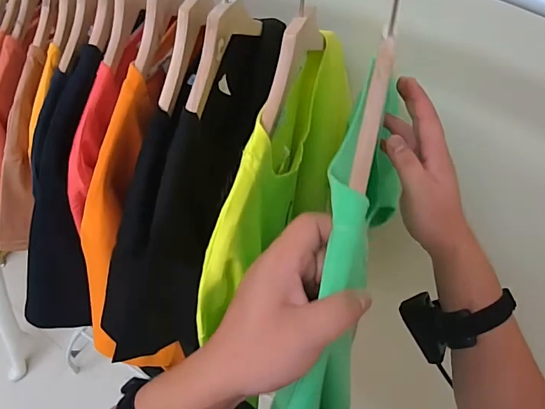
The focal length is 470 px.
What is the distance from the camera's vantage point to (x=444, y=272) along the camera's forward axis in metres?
0.39

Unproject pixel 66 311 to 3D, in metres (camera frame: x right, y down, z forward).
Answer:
(-0.250, 0.132, 0.522)

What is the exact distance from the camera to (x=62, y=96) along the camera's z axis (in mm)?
424

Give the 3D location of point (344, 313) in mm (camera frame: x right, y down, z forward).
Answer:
(39, 58, 245)

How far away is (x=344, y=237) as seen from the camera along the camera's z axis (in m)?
0.27

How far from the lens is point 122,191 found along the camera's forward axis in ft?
1.34

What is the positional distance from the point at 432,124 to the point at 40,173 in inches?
14.38

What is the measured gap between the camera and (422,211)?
0.38 metres

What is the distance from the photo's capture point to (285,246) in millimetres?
271

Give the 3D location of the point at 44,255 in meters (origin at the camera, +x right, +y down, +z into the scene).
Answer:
(-0.251, 0.056, 0.472)

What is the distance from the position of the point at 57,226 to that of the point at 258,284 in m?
0.28

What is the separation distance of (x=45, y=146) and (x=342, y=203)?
0.967ft

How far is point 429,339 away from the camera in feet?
1.41

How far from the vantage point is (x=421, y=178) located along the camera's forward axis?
371 mm

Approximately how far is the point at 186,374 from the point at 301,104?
323mm

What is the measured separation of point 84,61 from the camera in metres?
0.44

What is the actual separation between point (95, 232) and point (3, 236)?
196 millimetres
